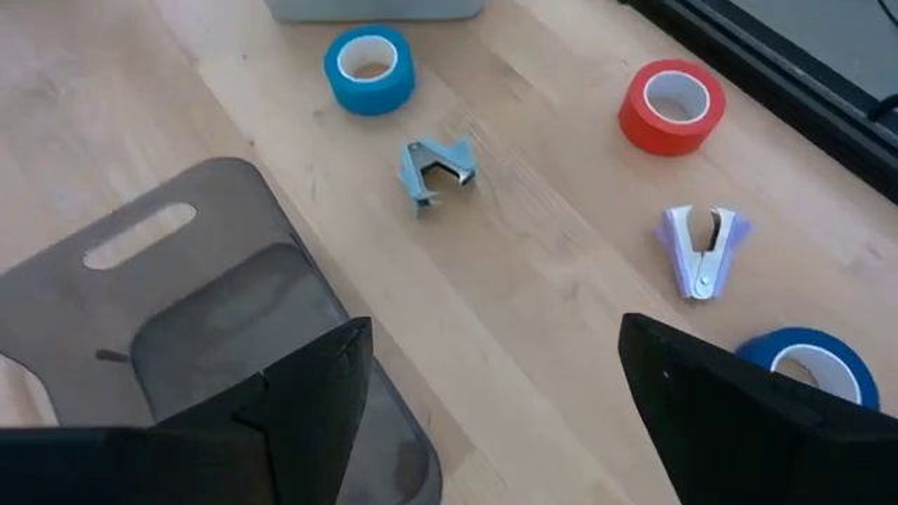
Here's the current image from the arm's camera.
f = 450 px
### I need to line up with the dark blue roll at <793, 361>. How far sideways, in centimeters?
My estimate is 17 centimeters right.

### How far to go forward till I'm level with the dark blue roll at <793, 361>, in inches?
About 4 inches along the axis.

